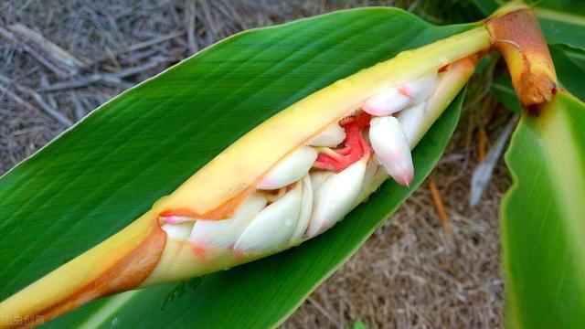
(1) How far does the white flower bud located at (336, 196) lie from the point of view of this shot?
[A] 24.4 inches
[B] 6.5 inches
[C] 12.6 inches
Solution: C
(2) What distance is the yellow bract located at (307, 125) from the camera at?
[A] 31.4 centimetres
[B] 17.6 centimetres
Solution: A
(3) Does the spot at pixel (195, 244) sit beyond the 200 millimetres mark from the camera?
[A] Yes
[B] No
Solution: A
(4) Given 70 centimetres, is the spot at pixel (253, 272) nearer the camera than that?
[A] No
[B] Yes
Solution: B
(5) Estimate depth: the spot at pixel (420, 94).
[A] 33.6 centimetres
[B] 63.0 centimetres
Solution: A
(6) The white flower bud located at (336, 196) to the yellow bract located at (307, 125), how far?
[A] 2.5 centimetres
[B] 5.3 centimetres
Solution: A
